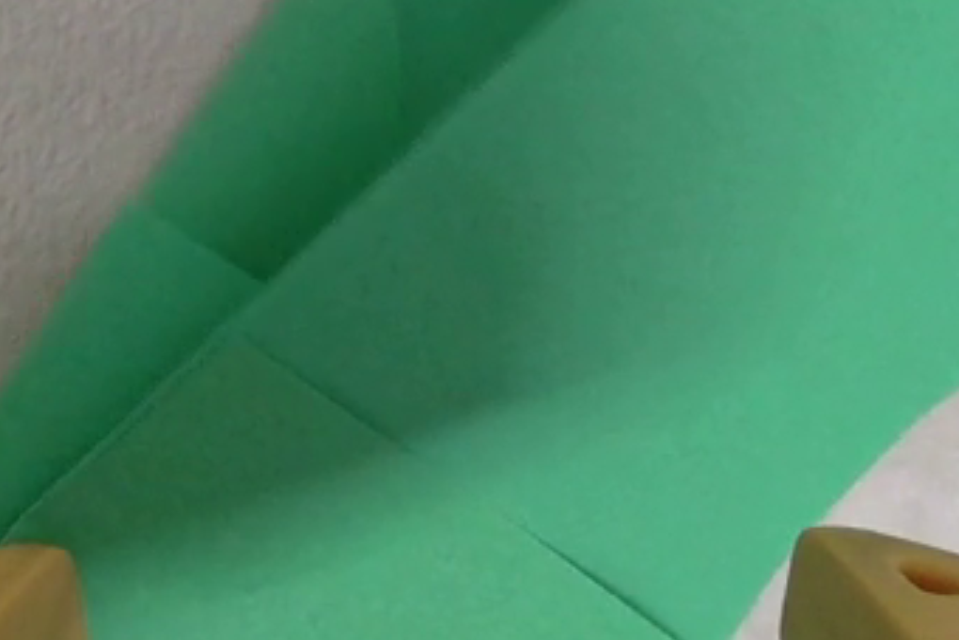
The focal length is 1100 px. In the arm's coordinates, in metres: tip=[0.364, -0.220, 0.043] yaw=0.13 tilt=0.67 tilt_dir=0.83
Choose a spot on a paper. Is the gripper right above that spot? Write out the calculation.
Paper: pixel (737, 159)
Where the gripper would land: (309, 505)
Offset right in the picture ≈ 0.056 m
Offset up in the picture ≈ 0.035 m
Picture right, in the arm's axes = (cos(yaw), sin(yaw)) = (cos(0.13), sin(0.13)) = (0.992, 0.130)
Picture up, in the arm's axes = (-sin(yaw), cos(yaw)) = (-0.130, 0.992)
Move = offset right × picture right + offset up × picture up = 0.056 × (0.992, 0.130) + 0.035 × (-0.130, 0.992) = (0.051, 0.042) m
Goal = tip + move = (0.364, -0.220) + (0.051, 0.042) = (0.415, -0.178) m
Length of the move = √(0.051² + 0.042²) = 0.066 m
Lined up (within 0.02 m)? 0.066 ≥ 0.02, so no
